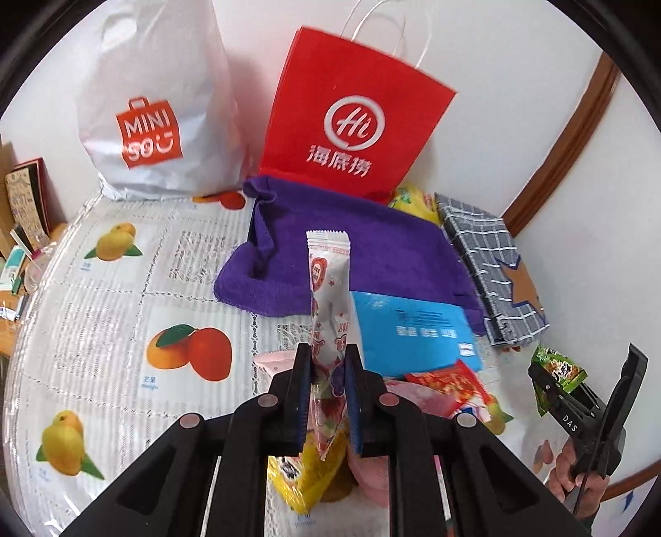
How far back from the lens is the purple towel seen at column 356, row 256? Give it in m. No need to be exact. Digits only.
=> 0.35
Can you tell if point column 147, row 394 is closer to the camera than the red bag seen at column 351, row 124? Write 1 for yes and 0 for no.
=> 1
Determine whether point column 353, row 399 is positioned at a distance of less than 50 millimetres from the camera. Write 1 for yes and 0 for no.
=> 0
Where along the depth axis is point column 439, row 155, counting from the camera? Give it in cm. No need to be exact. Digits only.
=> 45
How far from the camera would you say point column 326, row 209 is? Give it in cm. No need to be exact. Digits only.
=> 39
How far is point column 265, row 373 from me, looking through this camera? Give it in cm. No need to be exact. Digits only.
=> 21
